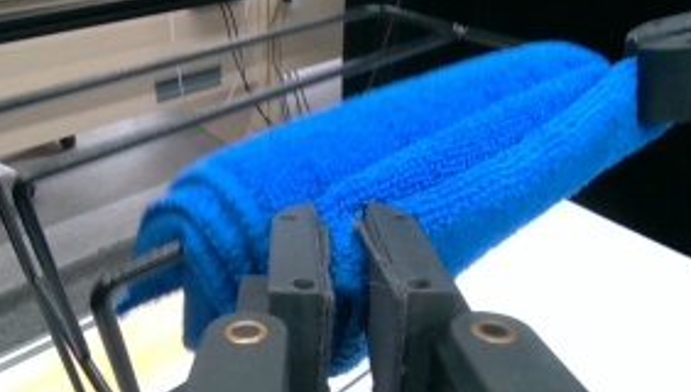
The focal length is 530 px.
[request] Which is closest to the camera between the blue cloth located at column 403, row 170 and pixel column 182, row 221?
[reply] Pixel column 182, row 221
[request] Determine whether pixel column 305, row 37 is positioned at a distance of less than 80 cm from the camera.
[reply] No
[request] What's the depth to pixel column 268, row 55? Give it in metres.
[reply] About 1.599 m
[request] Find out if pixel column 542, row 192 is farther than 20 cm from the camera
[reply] No
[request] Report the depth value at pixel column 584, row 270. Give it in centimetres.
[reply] About 53.0 cm
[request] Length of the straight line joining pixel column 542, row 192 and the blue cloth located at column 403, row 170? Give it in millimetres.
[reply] About 50 mm
